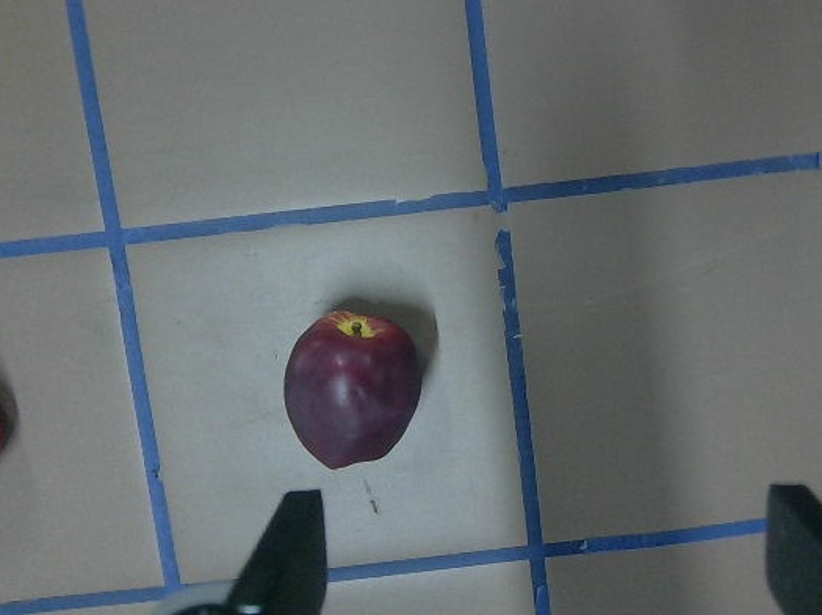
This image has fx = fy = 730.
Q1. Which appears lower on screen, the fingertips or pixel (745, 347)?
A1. In the picture, the fingertips appear lower than pixel (745, 347).

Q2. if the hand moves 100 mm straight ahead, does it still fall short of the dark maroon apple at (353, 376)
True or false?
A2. True

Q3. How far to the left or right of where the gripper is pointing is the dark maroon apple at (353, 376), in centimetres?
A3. From here, 8.6 cm to the left.

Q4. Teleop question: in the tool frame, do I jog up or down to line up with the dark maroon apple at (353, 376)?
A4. It's down.

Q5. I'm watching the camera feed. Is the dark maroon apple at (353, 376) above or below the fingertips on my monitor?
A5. In the picture, the dark maroon apple at (353, 376) is above the fingertips.

